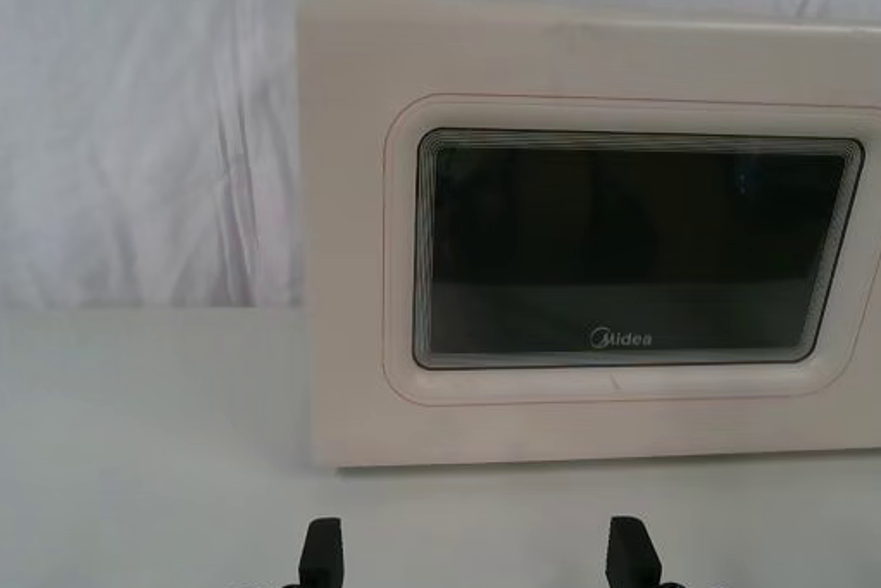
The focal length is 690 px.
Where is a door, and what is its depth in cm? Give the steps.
Location: (638, 262)
Edges: (416, 249), (837, 257)
Size in pixels = sqrt((837 - 416)^2 + (257 - 249)^2) = 421 px
Actual size: about 22.8 cm
Distance from the camera = focal length * actual size / size in pixels = 690 * 22.8 / 421 = 37.4 cm
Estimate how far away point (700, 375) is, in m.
0.384
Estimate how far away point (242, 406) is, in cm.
47.4
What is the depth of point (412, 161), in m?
0.315
